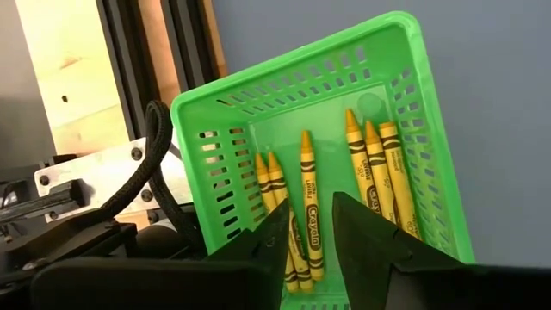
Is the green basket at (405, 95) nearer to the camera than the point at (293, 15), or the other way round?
the green basket at (405, 95)

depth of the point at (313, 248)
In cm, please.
16.7 cm

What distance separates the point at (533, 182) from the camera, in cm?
13.8 cm

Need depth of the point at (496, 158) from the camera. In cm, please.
14.2 cm

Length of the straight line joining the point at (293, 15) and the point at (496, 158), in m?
0.139 m

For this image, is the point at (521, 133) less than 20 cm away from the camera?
yes

